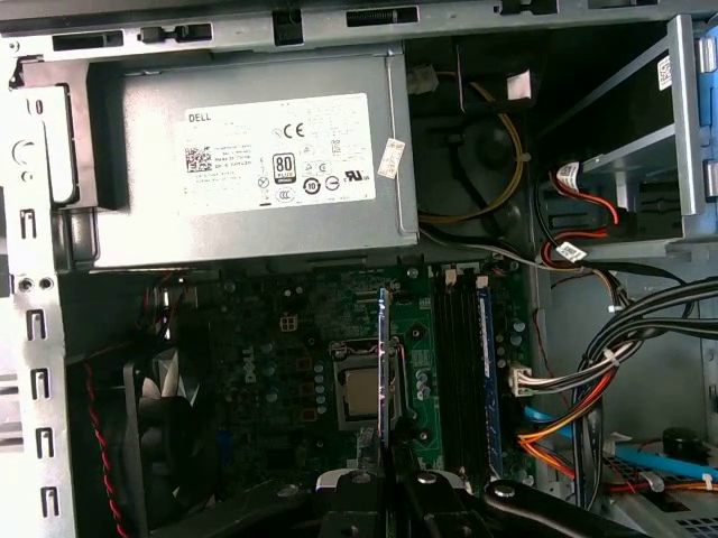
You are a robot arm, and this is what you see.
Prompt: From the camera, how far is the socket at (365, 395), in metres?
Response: 0.314

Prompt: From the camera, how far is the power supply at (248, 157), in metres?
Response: 0.177

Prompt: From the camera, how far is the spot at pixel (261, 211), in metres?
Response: 0.177

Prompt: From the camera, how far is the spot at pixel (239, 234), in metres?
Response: 0.177

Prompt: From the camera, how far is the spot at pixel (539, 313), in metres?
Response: 0.332

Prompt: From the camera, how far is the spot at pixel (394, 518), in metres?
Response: 0.116

